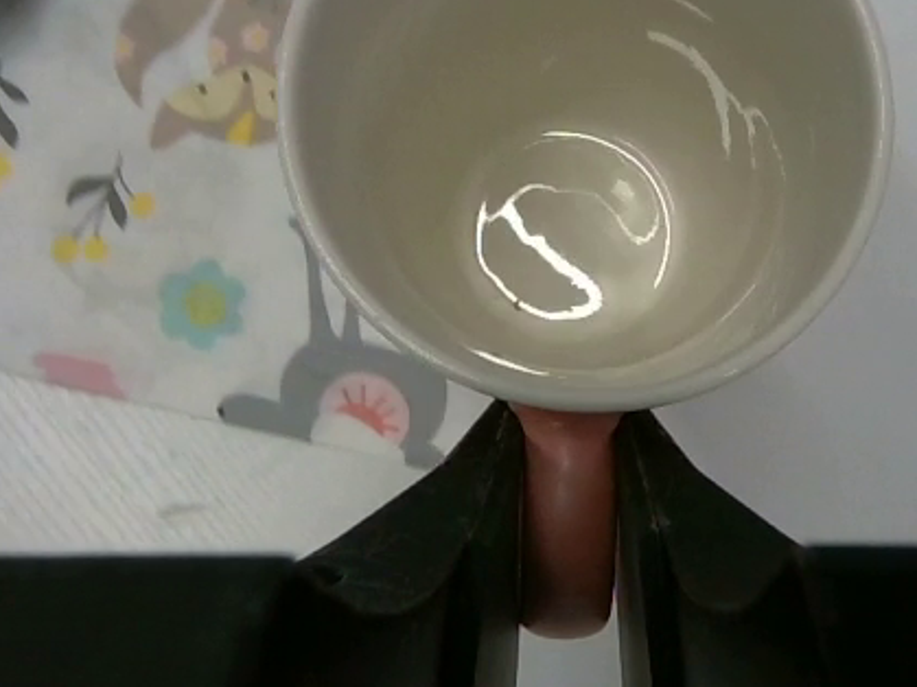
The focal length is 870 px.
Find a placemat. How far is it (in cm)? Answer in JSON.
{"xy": [86, 230], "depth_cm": 25.8}
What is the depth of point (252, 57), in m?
0.27
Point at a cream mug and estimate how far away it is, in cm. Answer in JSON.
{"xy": [587, 99], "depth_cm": 14.8}
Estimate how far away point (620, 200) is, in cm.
15.2
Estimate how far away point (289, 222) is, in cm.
26.6
